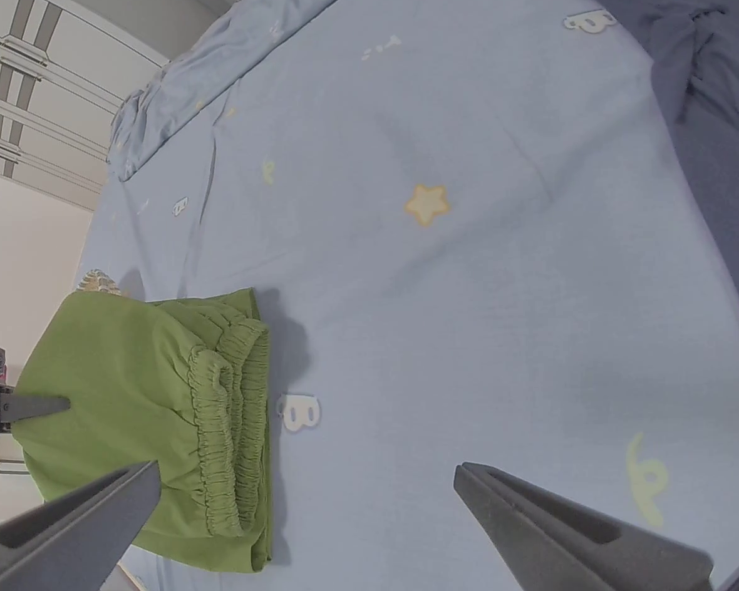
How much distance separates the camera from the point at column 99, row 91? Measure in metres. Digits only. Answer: 0.949
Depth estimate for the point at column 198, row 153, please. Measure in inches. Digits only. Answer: 20.5
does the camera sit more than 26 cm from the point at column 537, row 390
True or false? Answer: False
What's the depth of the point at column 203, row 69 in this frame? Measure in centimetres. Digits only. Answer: 57.5
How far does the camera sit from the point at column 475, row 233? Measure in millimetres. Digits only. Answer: 227
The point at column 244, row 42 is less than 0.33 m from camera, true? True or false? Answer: False
